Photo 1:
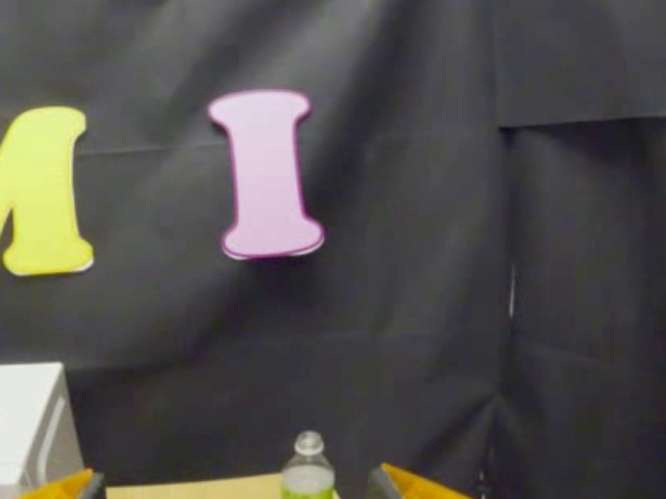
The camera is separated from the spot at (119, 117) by 30.4 inches.
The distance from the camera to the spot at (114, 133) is 30.4 inches.
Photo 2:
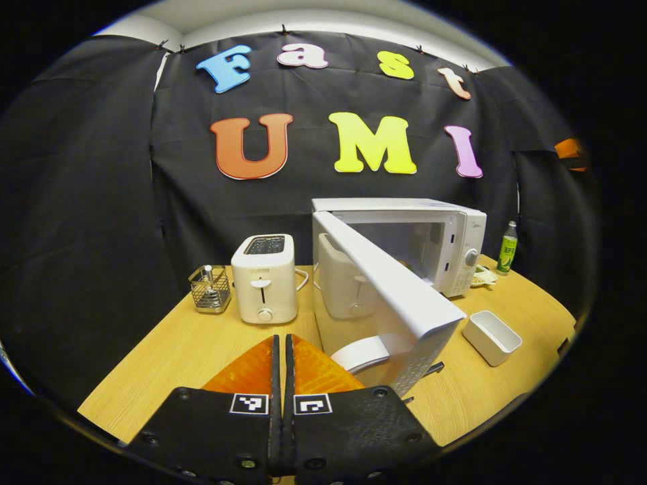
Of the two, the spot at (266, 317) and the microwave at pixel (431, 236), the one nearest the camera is the spot at (266, 317).
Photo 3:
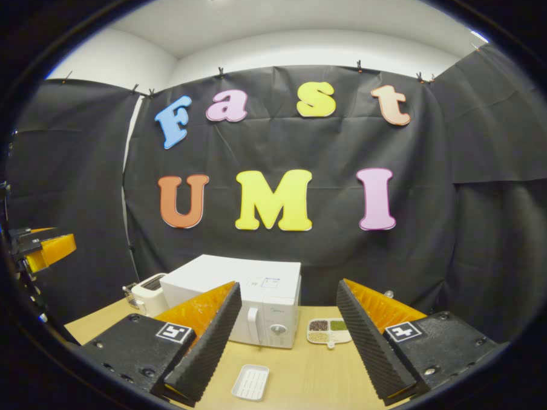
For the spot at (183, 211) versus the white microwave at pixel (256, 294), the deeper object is the spot at (183, 211).
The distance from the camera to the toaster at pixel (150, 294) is 19.5 inches.
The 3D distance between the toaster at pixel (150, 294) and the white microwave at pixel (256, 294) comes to 15.2 inches.
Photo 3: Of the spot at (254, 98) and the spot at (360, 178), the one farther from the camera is the spot at (254, 98).
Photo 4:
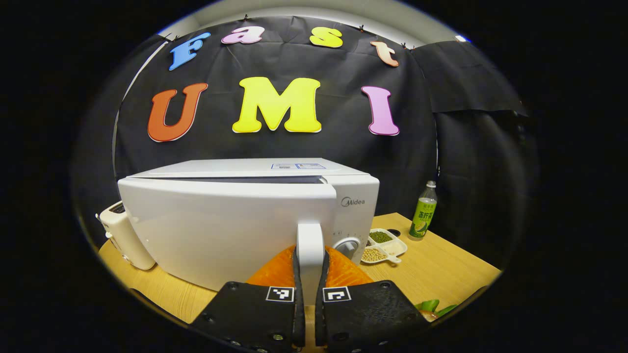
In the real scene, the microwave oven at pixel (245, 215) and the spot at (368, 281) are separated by 4.5 inches, point to point.
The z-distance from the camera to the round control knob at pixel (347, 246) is 7.5 inches.
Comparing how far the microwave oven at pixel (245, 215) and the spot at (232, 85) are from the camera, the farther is the spot at (232, 85).
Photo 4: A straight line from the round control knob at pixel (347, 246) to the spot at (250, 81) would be 27.2 inches long.
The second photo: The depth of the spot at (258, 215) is 28.1 inches.
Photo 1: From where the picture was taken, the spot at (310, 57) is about 33.1 inches away.
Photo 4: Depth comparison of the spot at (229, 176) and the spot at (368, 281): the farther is the spot at (229, 176).
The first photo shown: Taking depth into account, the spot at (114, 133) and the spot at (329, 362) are 22.3 inches apart.
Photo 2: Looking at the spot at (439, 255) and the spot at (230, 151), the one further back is the spot at (230, 151).
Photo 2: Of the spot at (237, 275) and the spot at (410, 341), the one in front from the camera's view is the spot at (410, 341).
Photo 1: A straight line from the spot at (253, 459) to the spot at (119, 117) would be 28.0 inches long.
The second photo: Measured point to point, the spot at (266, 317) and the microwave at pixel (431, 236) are 17.3 inches apart.
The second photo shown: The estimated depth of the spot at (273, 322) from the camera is 15.5 inches.
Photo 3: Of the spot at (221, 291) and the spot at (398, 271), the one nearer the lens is the spot at (221, 291).
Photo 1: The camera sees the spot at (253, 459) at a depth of 33.7 inches.
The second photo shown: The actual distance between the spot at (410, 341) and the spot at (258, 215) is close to 27.5 inches.
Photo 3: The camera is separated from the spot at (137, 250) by 40.1 inches.
